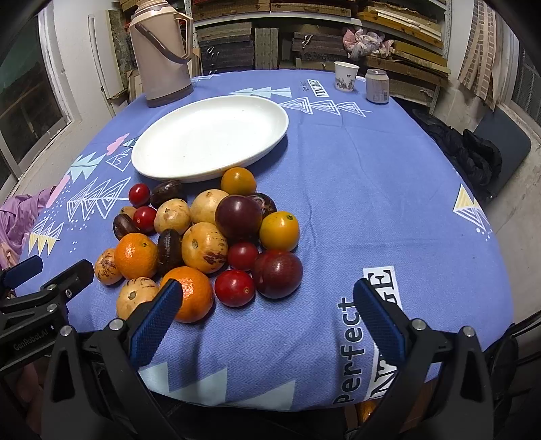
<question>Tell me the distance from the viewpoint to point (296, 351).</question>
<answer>13.7 centimetres</answer>
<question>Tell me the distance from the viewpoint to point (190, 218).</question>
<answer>20.1 centimetres</answer>
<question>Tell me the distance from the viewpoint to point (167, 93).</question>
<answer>47.6 centimetres</answer>
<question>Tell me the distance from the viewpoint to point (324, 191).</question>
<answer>24.2 centimetres</answer>
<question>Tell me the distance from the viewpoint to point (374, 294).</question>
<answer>8.7 centimetres</answer>
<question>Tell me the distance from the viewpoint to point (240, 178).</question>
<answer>21.6 centimetres</answer>
